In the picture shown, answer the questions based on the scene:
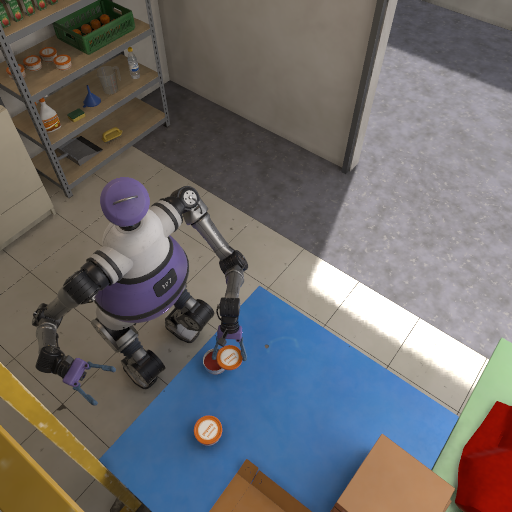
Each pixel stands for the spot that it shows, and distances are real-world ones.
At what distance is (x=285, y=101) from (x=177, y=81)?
1144mm

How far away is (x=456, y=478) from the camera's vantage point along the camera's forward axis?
5.407ft

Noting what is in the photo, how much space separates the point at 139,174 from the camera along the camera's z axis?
347.5 centimetres

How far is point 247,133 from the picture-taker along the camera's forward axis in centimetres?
375.3

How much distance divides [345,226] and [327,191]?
331 mm

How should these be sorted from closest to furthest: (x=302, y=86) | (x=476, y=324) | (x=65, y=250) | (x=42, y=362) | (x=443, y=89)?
(x=42, y=362) → (x=476, y=324) → (x=65, y=250) → (x=302, y=86) → (x=443, y=89)

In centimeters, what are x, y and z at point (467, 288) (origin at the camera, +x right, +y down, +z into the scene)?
(127.9, 19.7, 292.9)

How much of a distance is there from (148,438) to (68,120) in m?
2.240

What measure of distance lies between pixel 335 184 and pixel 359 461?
215.9 cm

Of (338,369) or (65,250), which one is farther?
(65,250)

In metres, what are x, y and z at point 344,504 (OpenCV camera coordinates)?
(0.259, 0.728, 1.419)

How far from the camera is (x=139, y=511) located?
2.158 metres

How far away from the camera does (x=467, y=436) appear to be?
68.17 inches

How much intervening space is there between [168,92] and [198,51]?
50.0cm

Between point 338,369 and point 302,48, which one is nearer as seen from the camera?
point 338,369

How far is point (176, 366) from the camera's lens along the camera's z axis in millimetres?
2613

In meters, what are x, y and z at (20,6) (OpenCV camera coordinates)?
(-1.264, -1.339, 2.600)

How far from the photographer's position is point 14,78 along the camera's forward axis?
8.503 feet

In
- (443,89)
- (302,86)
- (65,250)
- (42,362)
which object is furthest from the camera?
(443,89)

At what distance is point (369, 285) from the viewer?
9.627 feet

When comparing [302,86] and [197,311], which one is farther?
[302,86]

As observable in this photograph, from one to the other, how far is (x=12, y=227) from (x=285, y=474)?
7.492 ft

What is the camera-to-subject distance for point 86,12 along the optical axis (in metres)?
3.109
